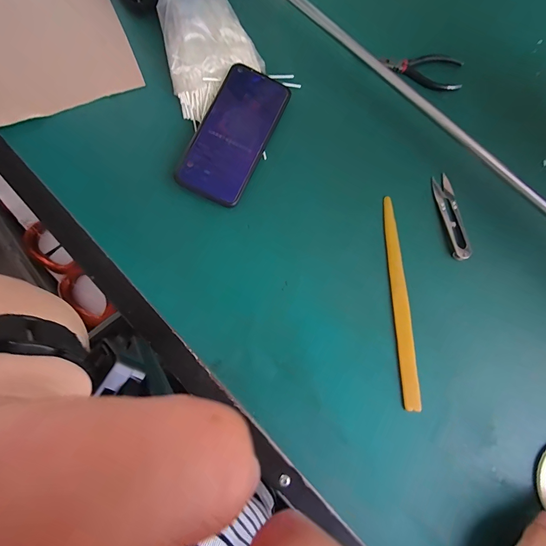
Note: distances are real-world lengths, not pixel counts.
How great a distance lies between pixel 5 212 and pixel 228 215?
898mm

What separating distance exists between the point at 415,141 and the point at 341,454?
36.8 cm

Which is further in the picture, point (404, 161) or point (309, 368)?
point (404, 161)

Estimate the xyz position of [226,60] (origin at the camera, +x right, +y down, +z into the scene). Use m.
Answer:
(-0.055, -0.255, 0.384)

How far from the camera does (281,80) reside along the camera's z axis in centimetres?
39.5

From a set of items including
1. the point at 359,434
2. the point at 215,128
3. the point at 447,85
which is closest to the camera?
the point at 359,434

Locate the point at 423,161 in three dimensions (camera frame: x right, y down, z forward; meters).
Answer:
(0.183, -0.136, 0.390)

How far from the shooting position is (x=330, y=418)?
328mm

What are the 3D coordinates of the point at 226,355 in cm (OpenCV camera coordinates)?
(-4.9, 8.7, 33.6)

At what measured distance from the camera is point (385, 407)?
0.33 metres

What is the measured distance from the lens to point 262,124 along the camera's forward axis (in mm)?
373

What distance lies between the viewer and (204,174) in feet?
1.18

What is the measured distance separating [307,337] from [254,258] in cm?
10.4

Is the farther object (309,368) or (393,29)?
(393,29)

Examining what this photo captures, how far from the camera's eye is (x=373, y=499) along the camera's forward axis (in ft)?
1.03

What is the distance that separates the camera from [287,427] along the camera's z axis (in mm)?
319

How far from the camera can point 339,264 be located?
348 mm

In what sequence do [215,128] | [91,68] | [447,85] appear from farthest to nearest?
[91,68] → [447,85] → [215,128]

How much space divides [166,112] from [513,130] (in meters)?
0.43

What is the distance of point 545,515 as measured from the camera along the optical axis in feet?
0.98

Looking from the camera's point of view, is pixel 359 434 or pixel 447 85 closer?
pixel 359 434

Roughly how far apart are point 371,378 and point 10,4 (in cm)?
67.5

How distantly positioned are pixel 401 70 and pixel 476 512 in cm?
49.7
